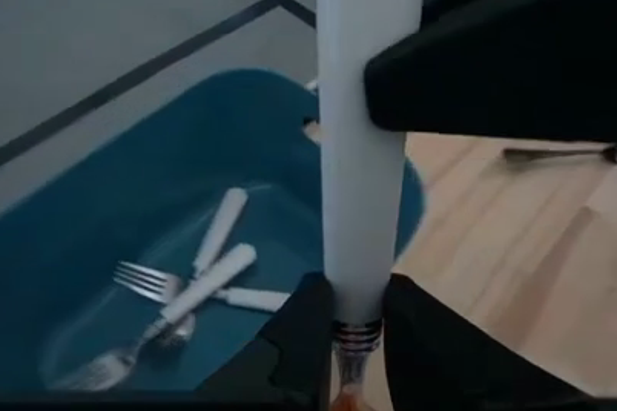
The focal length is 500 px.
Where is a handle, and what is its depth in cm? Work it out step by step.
Pixel: (235, 197)
Edge pixels: (194, 276), (240, 189)
Apparent size = √((240 - 194)² + (276 - 189)²) = 98 px
Real size ≈ 8.6 cm
Distance = focal length × real size / apparent size = 500 × 8.6 / 98 = 43.9 cm
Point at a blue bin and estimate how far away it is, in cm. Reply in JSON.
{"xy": [20, 310], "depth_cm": 32.3}
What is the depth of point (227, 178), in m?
0.42
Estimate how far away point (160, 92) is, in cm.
166.5
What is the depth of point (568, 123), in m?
0.08
